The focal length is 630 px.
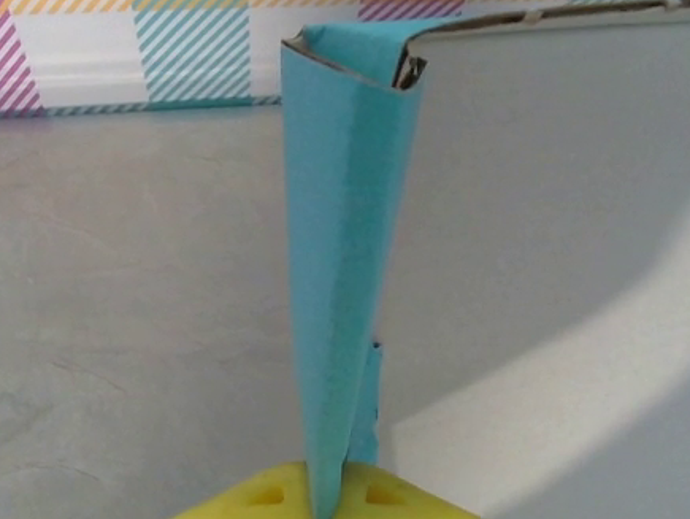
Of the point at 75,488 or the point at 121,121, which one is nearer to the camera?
the point at 75,488

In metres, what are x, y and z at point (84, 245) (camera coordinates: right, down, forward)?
(-0.184, -0.010, 0.433)

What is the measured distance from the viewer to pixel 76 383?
376mm

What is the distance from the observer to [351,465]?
0.087 metres

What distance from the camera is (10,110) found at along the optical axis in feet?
1.677

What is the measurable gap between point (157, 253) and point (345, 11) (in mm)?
242

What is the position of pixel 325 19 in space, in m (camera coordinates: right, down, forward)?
(-0.015, -0.193, 0.502)

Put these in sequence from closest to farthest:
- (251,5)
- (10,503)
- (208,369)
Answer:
(10,503) → (208,369) → (251,5)

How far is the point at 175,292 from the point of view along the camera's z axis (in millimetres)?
419

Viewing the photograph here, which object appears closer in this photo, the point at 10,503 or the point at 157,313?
the point at 10,503

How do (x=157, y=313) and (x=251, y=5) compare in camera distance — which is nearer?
(x=157, y=313)

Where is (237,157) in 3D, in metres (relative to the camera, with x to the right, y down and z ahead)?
(-0.086, -0.081, 0.495)

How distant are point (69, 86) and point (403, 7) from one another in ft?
0.924

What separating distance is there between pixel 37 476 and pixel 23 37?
32.4 centimetres

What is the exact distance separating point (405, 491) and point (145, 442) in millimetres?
316

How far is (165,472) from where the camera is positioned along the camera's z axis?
35.2 cm

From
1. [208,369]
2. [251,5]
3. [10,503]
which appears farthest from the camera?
[251,5]

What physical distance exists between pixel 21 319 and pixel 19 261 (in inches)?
1.88

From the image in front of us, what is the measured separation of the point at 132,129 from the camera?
502 millimetres

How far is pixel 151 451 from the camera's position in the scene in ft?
1.173

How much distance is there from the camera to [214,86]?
53.4 centimetres

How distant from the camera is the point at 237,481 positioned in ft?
1.160

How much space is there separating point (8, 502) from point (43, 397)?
0.203ft
